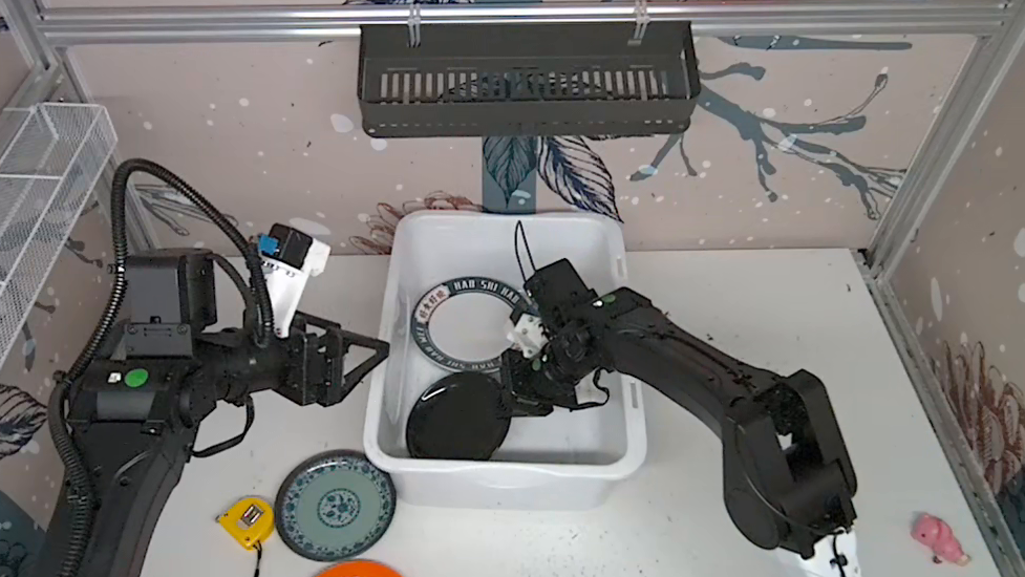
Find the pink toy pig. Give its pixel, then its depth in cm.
(935, 534), 90.5 cm
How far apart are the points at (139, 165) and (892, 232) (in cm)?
110.1
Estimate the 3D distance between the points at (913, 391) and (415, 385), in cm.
70.5
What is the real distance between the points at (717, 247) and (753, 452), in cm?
72.3
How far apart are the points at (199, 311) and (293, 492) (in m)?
0.438
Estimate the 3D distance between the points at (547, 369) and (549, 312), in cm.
6.9
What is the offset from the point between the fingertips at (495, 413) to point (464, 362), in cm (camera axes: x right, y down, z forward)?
-4.3, -6.4, 6.7
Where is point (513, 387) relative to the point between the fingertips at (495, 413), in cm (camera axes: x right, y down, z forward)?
1.9, -4.3, -10.3
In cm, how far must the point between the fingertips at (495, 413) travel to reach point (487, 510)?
12.6
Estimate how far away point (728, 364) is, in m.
0.673
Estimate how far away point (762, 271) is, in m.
1.226
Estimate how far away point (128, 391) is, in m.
0.520
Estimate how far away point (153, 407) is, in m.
0.513
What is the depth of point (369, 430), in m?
0.865
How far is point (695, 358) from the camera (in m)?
0.691
